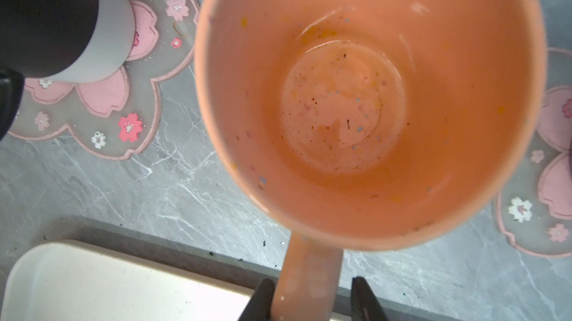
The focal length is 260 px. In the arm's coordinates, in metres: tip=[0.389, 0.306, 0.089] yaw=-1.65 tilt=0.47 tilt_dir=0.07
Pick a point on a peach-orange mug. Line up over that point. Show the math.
Peach-orange mug: at (371, 64)
Going straight down, the gripper lands at: (309, 290)
Offset right in the image: about 0.028 m
Offset up in the image: about 0.088 m
Image right, in the arm's axes = (cos(yaw), sin(yaw)) = (cos(-1.65), sin(-1.65)) = (-0.079, -0.997)
Image up, in the arm's axes = (-sin(yaw), cos(yaw)) = (0.997, -0.079)
Move = offset right * image right + offset up * image up = 0.028 * (-0.079, -0.997) + 0.088 * (0.997, -0.079) = (0.086, -0.035) m
Target = tip + move = (0.389, 0.306) + (0.086, -0.035) = (0.475, 0.271) m
Distance to move = sqrt(0.086^2 + (-0.035)^2) = 0.093 m
Lined up already (within 0.02 m)? 0.093 >= 0.02, so no
